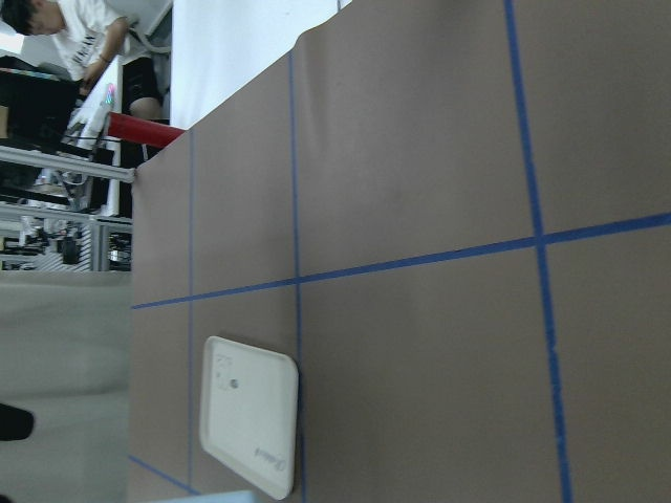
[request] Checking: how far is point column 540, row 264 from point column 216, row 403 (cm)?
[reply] The direct distance between point column 540, row 264 and point column 216, row 403 works out to 69.9 centimetres.
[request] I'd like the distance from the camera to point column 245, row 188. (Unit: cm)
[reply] The estimated depth of point column 245, row 188 from the camera is 92.1 centimetres.
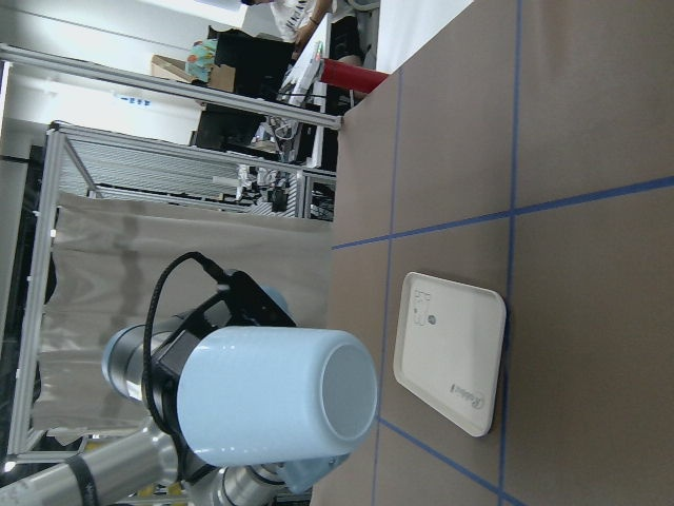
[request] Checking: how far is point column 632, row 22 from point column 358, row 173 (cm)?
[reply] The direct distance between point column 632, row 22 and point column 358, row 173 works out to 82.4 centimetres.
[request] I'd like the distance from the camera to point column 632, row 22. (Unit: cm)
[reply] The estimated depth of point column 632, row 22 from the camera is 55.5 centimetres.
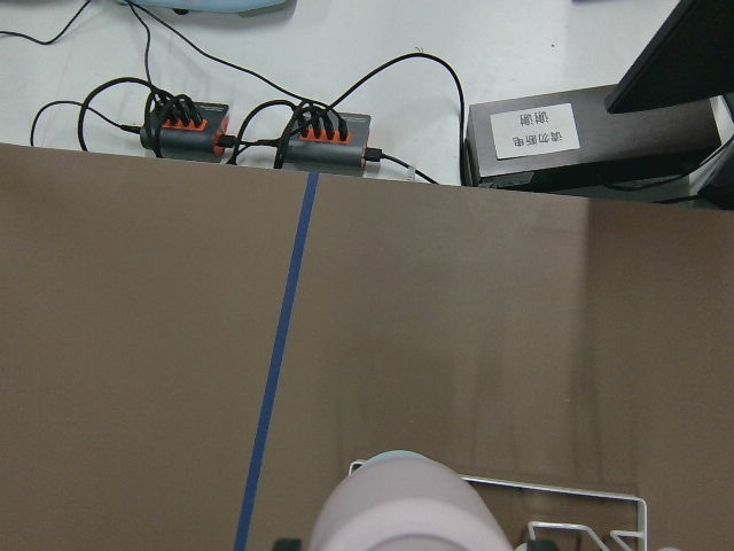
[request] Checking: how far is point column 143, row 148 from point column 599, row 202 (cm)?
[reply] The direct distance between point column 143, row 148 and point column 599, row 202 works out to 52.3 centimetres.
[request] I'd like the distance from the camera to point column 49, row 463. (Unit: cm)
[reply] The estimated depth of point column 49, row 463 from the camera is 47.6 centimetres.
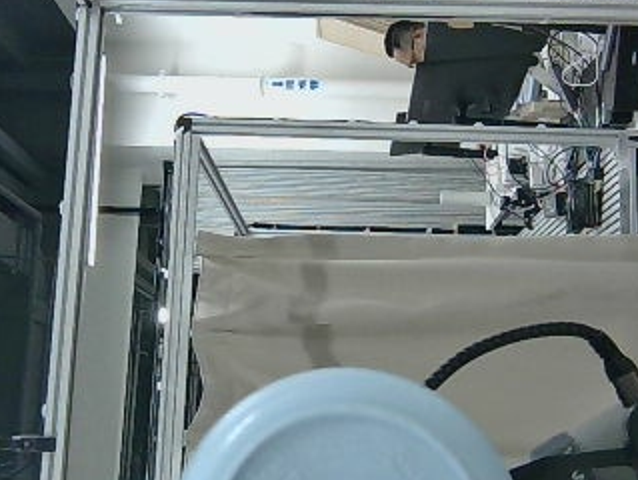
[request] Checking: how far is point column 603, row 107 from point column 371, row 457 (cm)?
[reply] The direct distance between point column 603, row 107 and point column 371, row 457 works out to 206.9 centimetres.
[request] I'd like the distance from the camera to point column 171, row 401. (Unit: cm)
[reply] The estimated depth of point column 171, row 401 from the camera is 182.4 centimetres.
